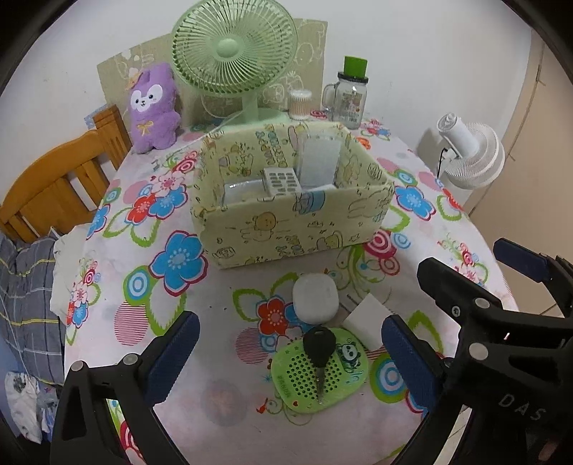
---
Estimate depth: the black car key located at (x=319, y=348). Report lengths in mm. 191
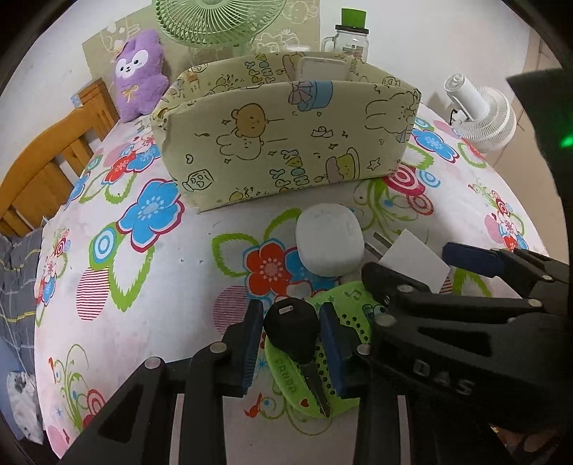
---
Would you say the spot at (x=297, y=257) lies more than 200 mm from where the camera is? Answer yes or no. No.
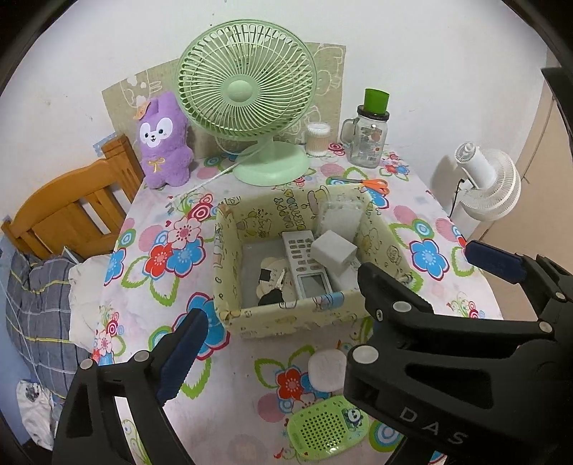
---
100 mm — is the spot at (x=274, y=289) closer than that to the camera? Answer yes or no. No.
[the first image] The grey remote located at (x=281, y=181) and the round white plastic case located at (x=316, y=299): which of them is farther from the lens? grey remote
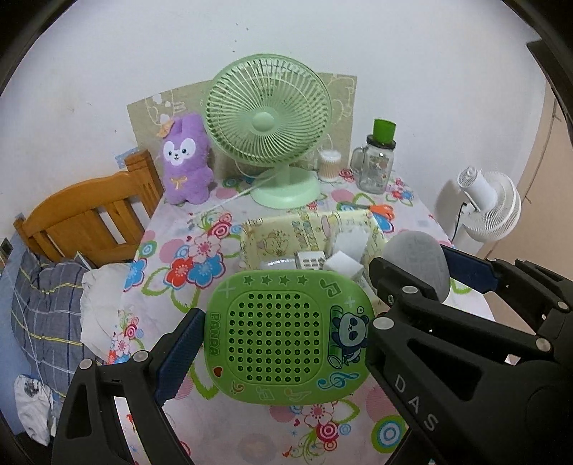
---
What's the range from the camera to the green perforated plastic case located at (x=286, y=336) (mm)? 104
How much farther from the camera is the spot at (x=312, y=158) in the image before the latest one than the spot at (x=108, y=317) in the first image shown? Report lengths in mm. 295
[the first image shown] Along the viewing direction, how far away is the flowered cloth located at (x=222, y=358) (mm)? 194
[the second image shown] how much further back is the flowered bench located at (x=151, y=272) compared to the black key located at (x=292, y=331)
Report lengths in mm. 45
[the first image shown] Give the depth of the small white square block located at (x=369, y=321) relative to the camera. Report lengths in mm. 195
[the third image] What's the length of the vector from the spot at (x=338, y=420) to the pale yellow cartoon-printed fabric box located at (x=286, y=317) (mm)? 145
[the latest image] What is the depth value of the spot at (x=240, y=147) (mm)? 342
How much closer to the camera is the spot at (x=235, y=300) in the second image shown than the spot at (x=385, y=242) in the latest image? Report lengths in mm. 136
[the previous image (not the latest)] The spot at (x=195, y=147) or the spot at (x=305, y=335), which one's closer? spot at (x=305, y=335)
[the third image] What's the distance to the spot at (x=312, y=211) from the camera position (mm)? 301
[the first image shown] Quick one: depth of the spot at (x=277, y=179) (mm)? 287
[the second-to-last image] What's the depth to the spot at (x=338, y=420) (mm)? 190
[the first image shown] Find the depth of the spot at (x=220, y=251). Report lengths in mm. 212
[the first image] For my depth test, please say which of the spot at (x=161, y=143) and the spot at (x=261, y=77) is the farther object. spot at (x=161, y=143)
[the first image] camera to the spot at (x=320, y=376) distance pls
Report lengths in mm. 179
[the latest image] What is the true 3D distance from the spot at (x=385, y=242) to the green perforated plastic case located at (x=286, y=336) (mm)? 225
